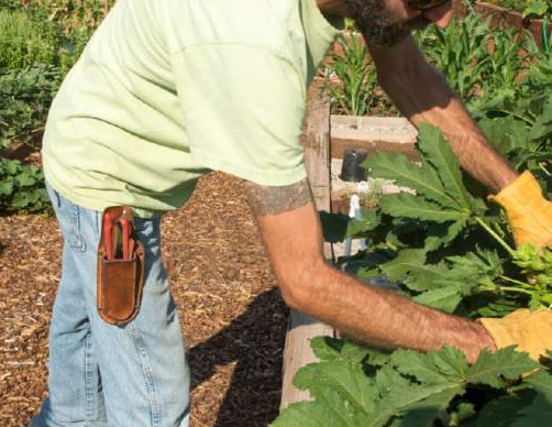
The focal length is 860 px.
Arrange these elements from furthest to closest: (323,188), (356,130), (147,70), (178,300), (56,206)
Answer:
(356,130) > (323,188) > (178,300) > (56,206) > (147,70)

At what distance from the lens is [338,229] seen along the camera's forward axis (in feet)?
7.28

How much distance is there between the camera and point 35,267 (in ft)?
15.7

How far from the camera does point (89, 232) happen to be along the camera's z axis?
240 cm

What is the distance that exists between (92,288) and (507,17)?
38.4 ft

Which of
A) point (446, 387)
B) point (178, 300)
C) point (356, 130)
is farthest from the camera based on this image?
point (356, 130)

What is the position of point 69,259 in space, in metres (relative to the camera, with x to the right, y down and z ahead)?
(-0.63, 0.14, 2.66)

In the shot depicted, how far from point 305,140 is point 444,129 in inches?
174

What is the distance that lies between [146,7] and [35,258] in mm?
3128

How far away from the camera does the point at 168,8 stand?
76.5 inches

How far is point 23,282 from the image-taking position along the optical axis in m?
4.62

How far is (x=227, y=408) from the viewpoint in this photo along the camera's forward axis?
3587mm

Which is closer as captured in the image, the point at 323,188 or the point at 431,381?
the point at 431,381

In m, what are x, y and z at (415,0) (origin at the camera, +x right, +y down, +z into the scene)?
(0.30, -0.47, 1.88)

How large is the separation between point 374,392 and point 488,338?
0.84ft

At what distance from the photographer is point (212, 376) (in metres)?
3.83

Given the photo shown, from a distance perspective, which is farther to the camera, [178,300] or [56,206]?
[178,300]

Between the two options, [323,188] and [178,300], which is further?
[323,188]

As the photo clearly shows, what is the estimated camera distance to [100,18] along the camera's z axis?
47.9ft

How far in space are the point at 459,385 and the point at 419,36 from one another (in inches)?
301

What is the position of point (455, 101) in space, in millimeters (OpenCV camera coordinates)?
(523, -324, 2496)

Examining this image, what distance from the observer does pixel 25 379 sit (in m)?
3.76

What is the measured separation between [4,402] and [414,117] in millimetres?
2134
